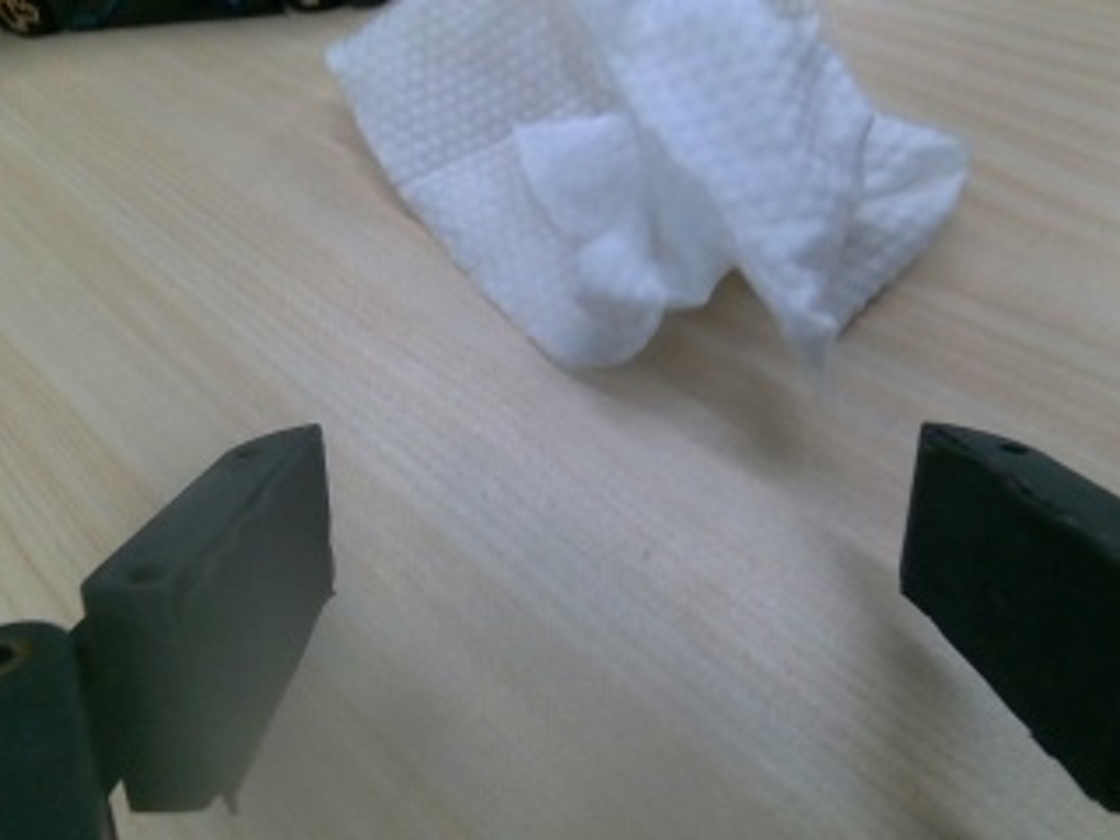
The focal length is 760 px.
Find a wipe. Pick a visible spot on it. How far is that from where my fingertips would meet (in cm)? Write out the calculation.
Where the fingertips would meet: at (608, 463), depth: about 11.2 cm
Wipe: at (666, 173), depth: about 12.3 cm
Ahead = object depth - fingertip depth = 12.3 - 11.2 = 1.1 cm
Right of the fingertips: about 1.0 cm
Down from the fingertips: about -4.6 cm
Distance = sqrt(ahead^2 + right^2 + down^2) = sqrt(1.1^2 + 1.0^2 + (-4.6)^2) = 4.8 cm
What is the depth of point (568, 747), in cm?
10.8
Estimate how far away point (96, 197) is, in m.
0.186
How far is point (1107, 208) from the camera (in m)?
0.142
